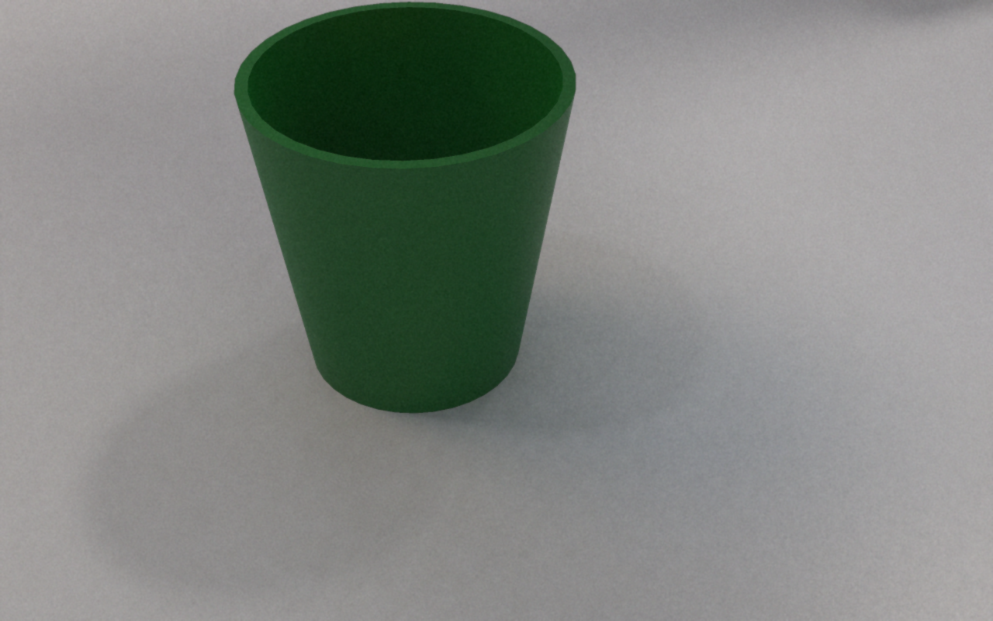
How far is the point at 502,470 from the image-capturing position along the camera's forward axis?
0.32 metres

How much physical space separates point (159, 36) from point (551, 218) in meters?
0.18

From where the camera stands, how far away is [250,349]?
0.35m

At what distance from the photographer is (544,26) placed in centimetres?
49.9

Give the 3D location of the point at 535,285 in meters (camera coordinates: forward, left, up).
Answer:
(0.375, -0.011, 0.007)

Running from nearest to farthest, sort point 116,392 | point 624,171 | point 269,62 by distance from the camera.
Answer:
1. point 269,62
2. point 116,392
3. point 624,171

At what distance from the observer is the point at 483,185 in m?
0.29

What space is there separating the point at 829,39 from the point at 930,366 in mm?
183

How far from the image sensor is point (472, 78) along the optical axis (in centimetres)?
34.0

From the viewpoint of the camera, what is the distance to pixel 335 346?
325 mm

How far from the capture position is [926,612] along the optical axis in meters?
0.29

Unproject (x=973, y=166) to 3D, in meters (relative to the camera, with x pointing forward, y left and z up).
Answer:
(0.425, -0.150, 0.045)

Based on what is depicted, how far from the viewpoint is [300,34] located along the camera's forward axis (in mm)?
325

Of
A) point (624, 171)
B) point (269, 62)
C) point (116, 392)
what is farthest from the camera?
point (624, 171)

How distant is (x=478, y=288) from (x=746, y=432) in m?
0.08

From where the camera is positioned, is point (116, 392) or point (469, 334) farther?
point (116, 392)

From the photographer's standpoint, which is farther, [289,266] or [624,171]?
[624,171]

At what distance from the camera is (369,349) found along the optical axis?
1.046ft

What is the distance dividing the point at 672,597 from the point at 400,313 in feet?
0.28

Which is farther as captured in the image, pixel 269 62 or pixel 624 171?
pixel 624 171

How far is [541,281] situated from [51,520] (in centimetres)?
14.5

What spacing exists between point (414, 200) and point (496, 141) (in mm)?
66

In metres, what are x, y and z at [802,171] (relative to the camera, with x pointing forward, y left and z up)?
(0.422, -0.095, 0.043)
